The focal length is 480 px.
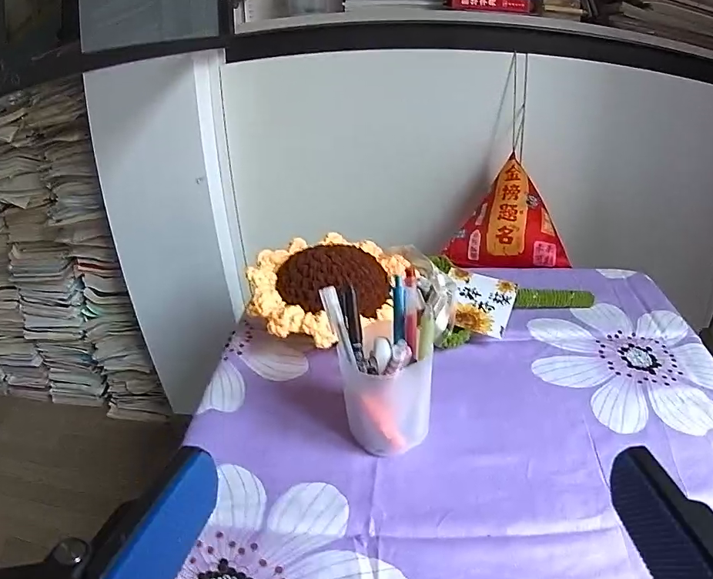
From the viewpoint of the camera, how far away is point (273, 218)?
86.9 centimetres

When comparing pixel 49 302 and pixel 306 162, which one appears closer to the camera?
pixel 306 162

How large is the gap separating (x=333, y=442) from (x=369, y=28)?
2.114 feet

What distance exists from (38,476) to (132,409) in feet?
1.12

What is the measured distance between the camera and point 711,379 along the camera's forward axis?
41.4 cm

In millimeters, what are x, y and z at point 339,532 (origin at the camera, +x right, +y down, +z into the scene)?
(-17, 181, 321)

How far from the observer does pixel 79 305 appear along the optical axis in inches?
40.77

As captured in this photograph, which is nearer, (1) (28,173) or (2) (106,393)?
(1) (28,173)

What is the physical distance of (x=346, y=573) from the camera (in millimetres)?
291

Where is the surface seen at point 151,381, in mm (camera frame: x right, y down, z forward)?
(-528, 224, 1108)

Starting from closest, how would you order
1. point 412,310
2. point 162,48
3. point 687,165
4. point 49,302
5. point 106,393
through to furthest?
point 412,310, point 162,48, point 687,165, point 49,302, point 106,393

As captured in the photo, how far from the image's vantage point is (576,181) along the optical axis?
782mm

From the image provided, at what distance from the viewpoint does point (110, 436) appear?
1096 mm

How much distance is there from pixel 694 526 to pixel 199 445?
1.367ft

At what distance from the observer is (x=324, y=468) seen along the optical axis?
0.38 m

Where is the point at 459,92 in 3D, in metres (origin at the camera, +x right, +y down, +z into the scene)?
(0.163, -0.332, 0.728)

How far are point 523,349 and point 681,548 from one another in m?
0.45

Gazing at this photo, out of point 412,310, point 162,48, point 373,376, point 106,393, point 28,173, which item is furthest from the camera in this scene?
point 106,393

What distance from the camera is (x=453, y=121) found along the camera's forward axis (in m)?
0.75

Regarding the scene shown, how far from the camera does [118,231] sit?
0.83m

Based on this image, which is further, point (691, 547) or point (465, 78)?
point (465, 78)

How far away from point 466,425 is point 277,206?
0.58m

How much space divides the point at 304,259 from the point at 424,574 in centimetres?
37.6
